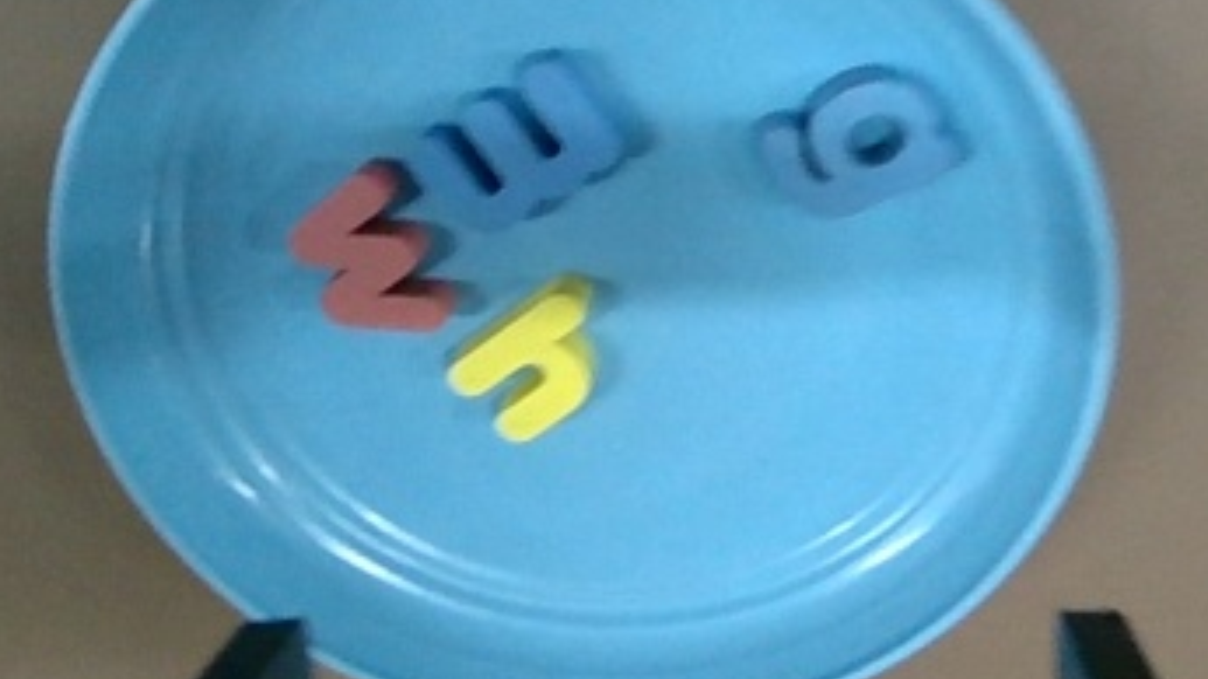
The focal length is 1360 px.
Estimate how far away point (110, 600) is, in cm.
30.9
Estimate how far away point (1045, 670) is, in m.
0.316
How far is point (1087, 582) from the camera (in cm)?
30.6
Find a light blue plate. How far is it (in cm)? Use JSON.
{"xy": [835, 425], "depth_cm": 28.0}
